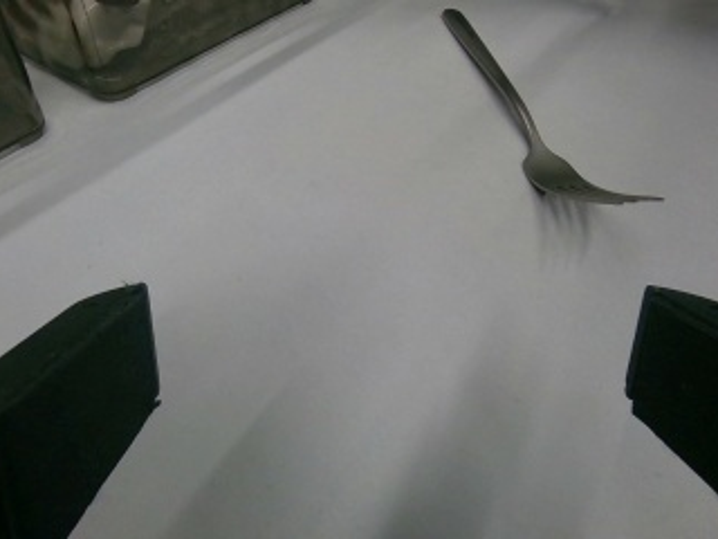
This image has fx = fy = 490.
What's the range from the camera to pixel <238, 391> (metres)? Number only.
0.131
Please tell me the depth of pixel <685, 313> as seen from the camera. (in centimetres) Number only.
7.5
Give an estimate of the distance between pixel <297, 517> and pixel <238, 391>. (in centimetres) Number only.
3.5
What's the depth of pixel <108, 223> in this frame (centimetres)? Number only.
15.9
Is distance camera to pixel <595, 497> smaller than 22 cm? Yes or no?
yes
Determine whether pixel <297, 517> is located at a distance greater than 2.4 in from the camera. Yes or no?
yes
